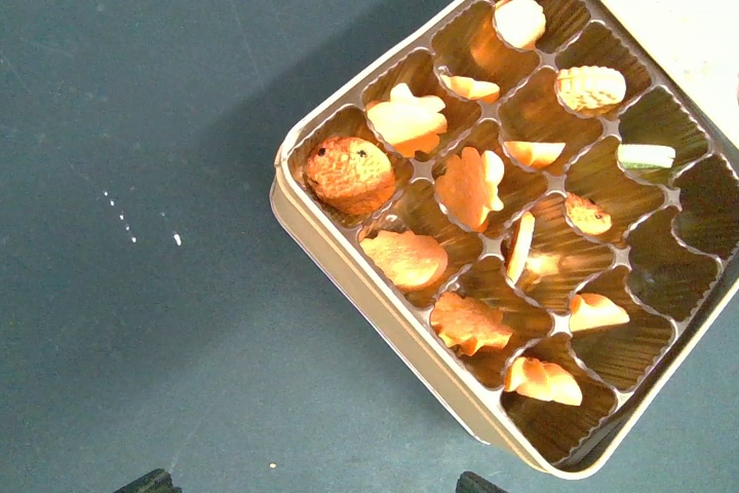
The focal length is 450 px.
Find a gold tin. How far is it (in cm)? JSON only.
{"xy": [663, 264], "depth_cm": 21.9}
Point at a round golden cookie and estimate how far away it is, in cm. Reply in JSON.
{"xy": [348, 166], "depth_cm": 19.8}
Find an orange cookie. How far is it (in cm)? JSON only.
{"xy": [469, 328], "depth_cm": 19.2}
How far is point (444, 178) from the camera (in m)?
0.22
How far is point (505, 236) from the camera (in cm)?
19.8
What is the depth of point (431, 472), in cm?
21.8
